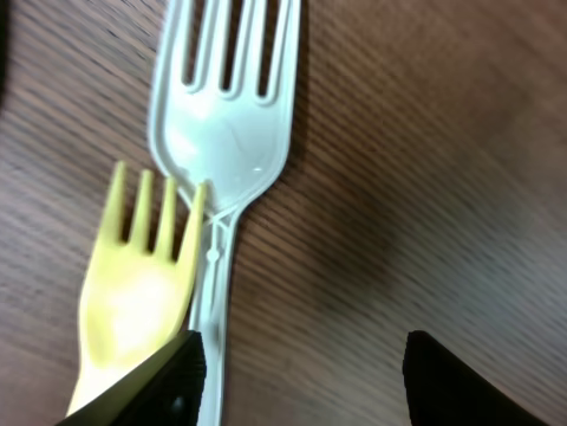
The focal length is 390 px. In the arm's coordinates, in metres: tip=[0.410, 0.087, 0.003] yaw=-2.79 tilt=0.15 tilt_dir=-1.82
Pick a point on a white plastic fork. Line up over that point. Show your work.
White plastic fork: at (219, 129)
Spot straight below the gripper: (300, 320)
Gap right in the image ≈ -0.019 m
Gap up in the image ≈ 0.053 m
Image right, in the arm's axes = (cos(yaw), sin(yaw)) = (cos(-2.79), sin(-2.79)) = (-0.939, -0.344)
Image up, in the arm's axes = (-sin(yaw), cos(yaw)) = (0.344, -0.939)
Move = gap right × image right + gap up × image up = -0.019 × (-0.939, -0.344) + 0.053 × (0.344, -0.939) = (0.036, -0.043) m
Target = tip + move = (0.410, 0.087) + (0.036, -0.043) = (0.446, 0.044) m
Length of the move = √(0.036² + (-0.043)²) = 0.056 m
Lined up to begin with (within 0.02 m)? 0.056 ≥ 0.02, so no
